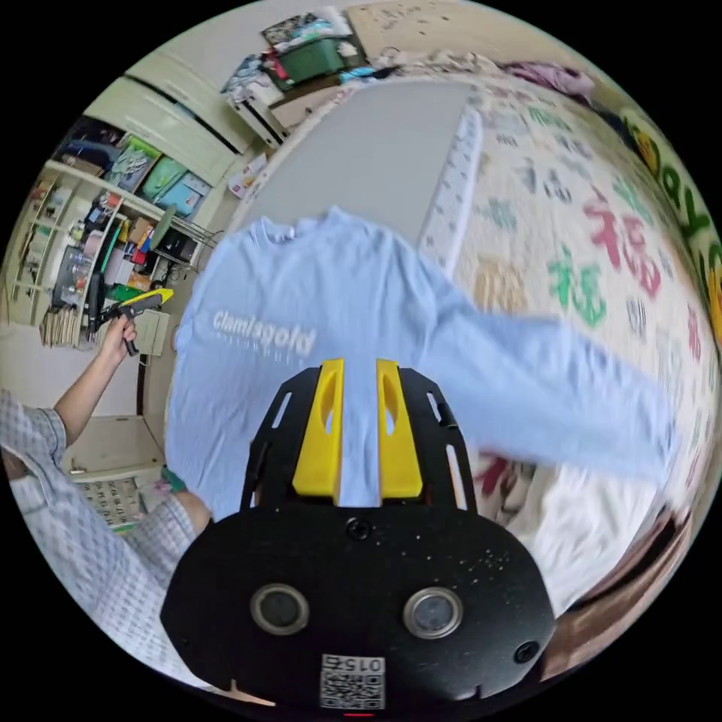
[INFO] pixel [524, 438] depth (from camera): 8 inches
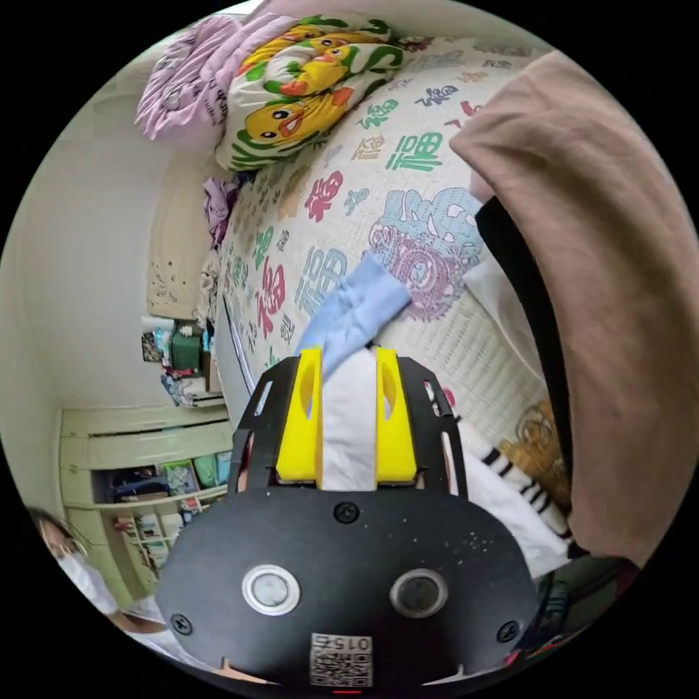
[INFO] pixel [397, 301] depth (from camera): 10 inches
